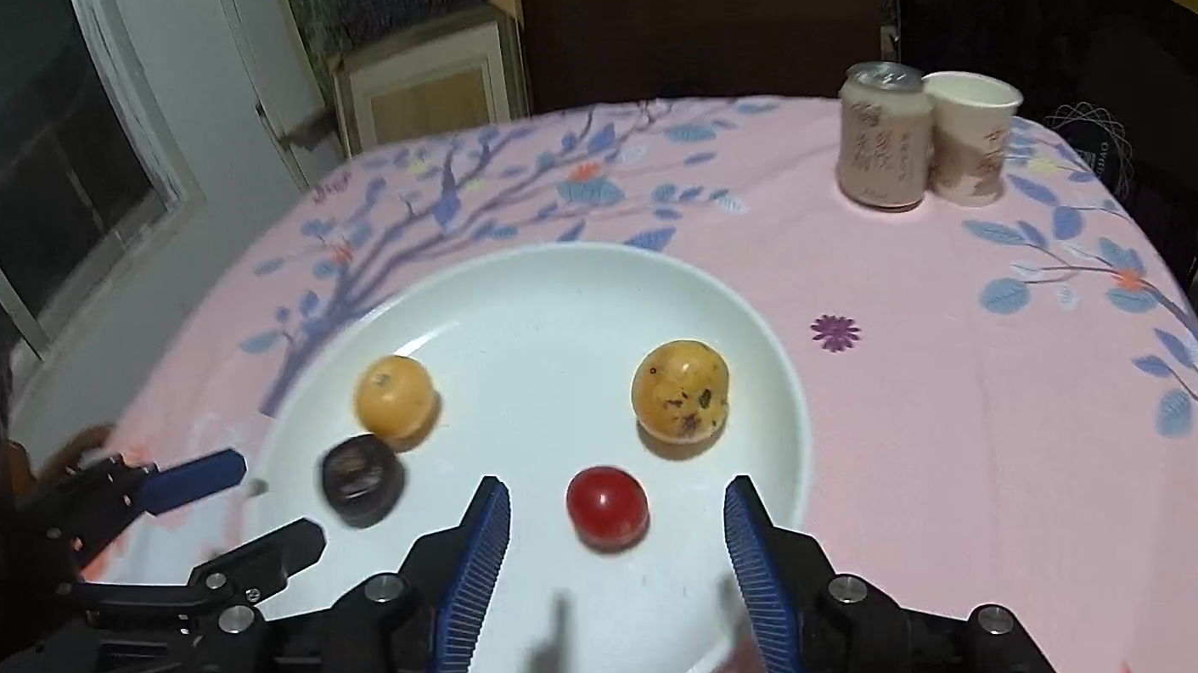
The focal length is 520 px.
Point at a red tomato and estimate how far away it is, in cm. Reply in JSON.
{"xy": [608, 507], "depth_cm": 18.1}
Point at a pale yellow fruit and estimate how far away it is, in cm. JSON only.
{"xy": [679, 393], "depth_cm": 19.8}
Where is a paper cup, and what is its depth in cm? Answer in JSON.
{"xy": [971, 105], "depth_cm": 24.8}
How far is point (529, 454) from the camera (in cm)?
23.5
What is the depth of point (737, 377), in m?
0.22
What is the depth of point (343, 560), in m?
0.21
